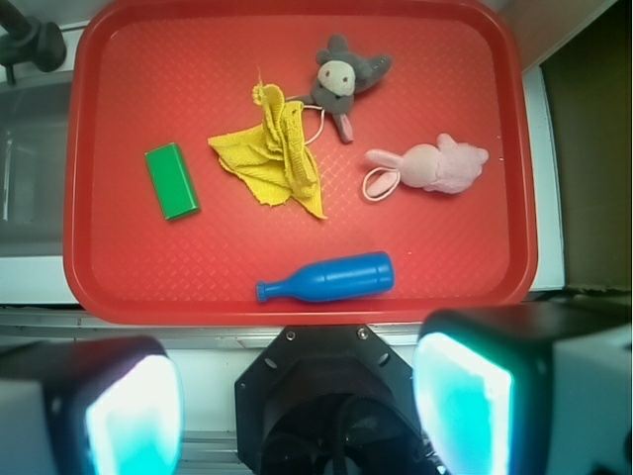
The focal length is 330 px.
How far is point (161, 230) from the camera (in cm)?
27.6
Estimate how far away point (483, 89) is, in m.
0.290
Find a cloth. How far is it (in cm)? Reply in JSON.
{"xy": [274, 152], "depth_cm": 26.0}
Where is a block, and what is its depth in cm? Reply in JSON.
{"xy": [172, 182], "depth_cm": 27.0}
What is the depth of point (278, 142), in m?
0.238
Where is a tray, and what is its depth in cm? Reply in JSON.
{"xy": [100, 297], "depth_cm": 26.6}
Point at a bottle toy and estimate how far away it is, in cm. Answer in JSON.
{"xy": [330, 278], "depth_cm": 24.9}
